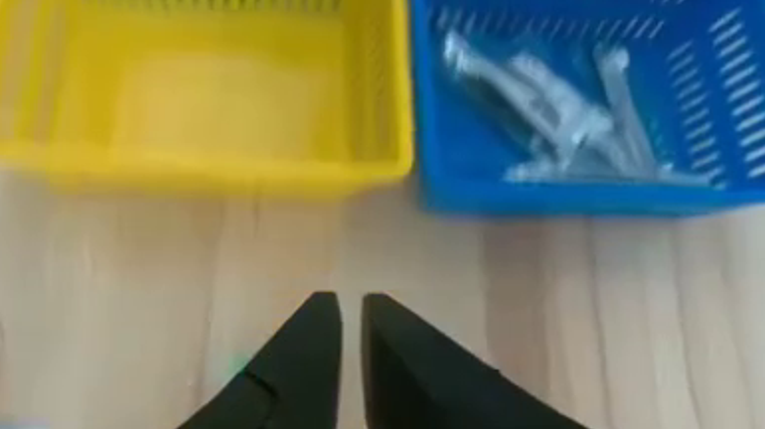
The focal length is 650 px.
[request] Turning the picture 90 degrees anticlockwise into portrait, which half would hold the blue tray at pixel (672, 0), the top or bottom?
a. top
b. bottom
[reply] a
[request] If someone blew on the yellow tray at pixel (191, 66) from the side facing the middle of the photo, which way would it drift in the image, left or right?
a. right
b. left
[reply] b
[request] Ignoring the half of the frame that the part of the yellow tray at pixel (191, 66) is missing from, which half remains to look at, left or right?
a. left
b. right
[reply] a
